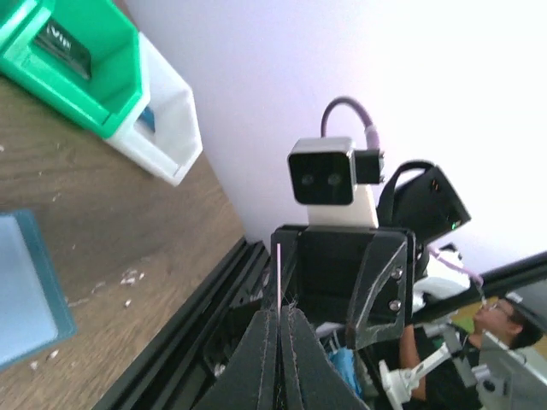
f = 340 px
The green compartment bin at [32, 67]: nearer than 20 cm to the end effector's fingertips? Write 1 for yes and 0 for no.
0
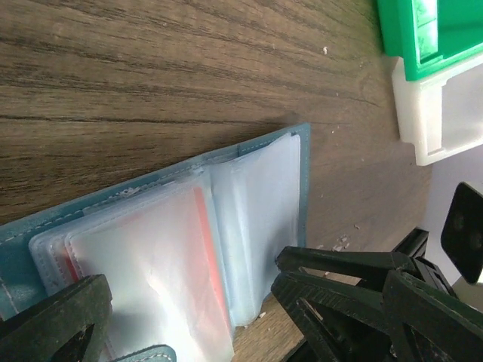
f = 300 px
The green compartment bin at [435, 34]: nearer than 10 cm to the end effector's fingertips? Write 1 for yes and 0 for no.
0
